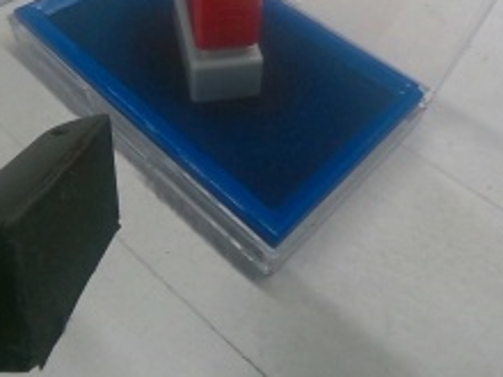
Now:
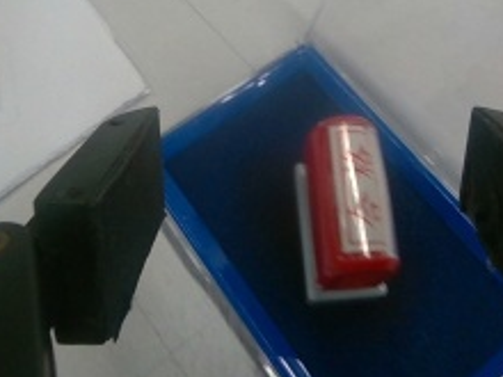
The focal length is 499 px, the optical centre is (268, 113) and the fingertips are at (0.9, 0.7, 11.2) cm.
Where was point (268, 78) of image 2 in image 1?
out of view
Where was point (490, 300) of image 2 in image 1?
[357, 86]
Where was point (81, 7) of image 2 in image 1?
out of view
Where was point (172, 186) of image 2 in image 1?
[53, 30]
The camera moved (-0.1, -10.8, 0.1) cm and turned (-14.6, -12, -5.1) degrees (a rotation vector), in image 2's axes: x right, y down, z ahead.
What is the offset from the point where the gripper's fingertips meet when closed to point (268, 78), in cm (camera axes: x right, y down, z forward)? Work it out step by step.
Same point in image 1: out of view, so can't triangulate
Depth ≈ 19.4 cm
Right of the camera = (x − centre x) × depth / focal length = (268 − 268) × 19.4 / 499 = 0.0 cm
Down from the camera = (y − centre y) × depth / focal length = (78 − 113) × 19.4 / 499 = -1.4 cm
From the fingertips = (right, down, depth) − fingertips = (0.0, -1.4, 19.4) − (0.9, 0.7, 11.2) = (-0.9, -2.1, 8.2) cm
Between the fingers? no
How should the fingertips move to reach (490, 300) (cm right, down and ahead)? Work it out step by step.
Same point in image 1: (357, 86)
Lens distortion: small
Corrected for the turn = (357, 86) rotated by (14.6, 12, 5.1) degrees = (487, -39)
Disparity in y = -39 − 300 = -339 px
Pixels from centre = -39 − 113 = -152 px
Depth = (focal length × move down − pixels from centre × move ahead) / disparity = (499 × (-10.8) − (-152) × 0.1) / (-339) = (-5389.2 − (-15.2)) / (-339) = -5374 / (-339) = 15.9 cm
Right of the camera = (x − centre x) × depth / focal length = (490 − 268) × 15.9 / 499 = 7.1 cm
Down from the camera = (y − centre y) × depth / focal length = (300 − 113) × 15.9 / 499 = 6.0 cm
From the fingertips = (right, down, depth) − fingertips = (7.1, 6.0, 15.9) − (0.9, 0.7, 11.2) = (6.2, 5.3, 4.7) cm
Between the fingers? no
